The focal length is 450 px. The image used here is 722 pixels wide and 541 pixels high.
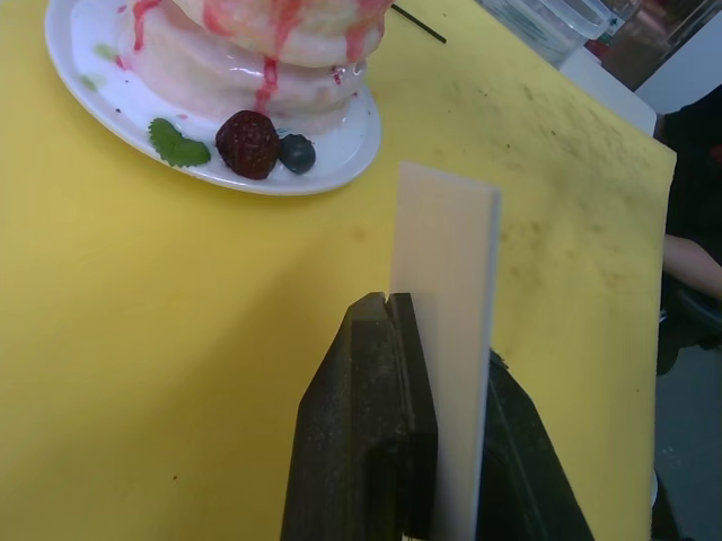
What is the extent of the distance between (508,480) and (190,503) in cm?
6.4

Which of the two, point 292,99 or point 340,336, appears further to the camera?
point 292,99

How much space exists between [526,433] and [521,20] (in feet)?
1.45

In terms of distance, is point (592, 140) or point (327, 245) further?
point (592, 140)

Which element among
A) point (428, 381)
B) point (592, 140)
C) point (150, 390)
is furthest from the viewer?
point (592, 140)

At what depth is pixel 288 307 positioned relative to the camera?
0.12m

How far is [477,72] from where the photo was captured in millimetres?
285

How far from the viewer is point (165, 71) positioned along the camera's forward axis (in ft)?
0.40

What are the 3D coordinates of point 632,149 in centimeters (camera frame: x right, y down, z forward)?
(21.8, -9.4, 34.7)

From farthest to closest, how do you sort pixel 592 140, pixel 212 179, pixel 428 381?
pixel 592 140 > pixel 212 179 > pixel 428 381

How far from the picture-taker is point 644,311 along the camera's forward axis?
0.712ft

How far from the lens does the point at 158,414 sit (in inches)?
3.72

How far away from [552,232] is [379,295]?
0.15m

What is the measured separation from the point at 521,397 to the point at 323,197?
102 millimetres

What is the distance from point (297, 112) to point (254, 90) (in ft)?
0.05

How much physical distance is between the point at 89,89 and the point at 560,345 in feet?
0.58

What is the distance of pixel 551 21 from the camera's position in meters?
0.40

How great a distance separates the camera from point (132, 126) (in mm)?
117

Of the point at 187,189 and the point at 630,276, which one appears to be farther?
the point at 630,276

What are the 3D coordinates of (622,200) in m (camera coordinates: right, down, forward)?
(0.169, -0.043, 0.279)

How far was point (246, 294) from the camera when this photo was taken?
0.386 feet

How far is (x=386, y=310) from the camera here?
0.08 metres

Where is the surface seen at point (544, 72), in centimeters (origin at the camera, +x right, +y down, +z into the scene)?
(14.9, -15.4, 34.9)
